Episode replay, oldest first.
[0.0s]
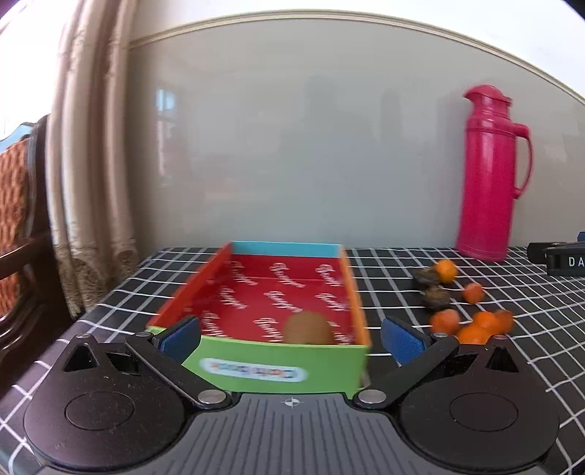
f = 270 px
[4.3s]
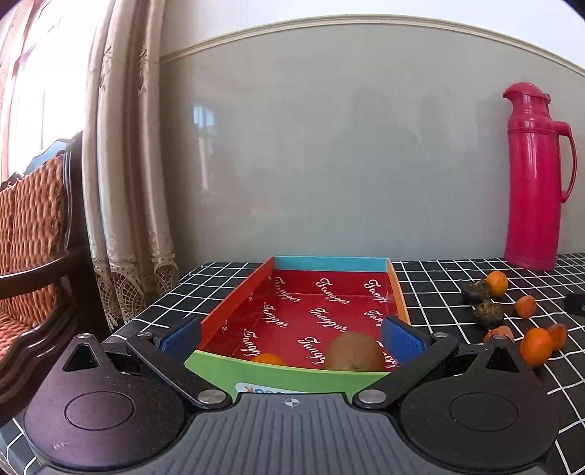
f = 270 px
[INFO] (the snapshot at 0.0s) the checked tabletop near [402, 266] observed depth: 457mm
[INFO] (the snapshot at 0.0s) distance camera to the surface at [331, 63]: 476mm
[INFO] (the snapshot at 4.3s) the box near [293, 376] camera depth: 153mm
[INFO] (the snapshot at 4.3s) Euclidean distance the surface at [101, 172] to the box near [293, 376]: 555mm
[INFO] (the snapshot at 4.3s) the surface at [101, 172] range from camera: 451mm
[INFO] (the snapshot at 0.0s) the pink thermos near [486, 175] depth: 437mm
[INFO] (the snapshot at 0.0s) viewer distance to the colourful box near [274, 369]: 180mm
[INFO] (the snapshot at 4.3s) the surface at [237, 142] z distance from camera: 551mm
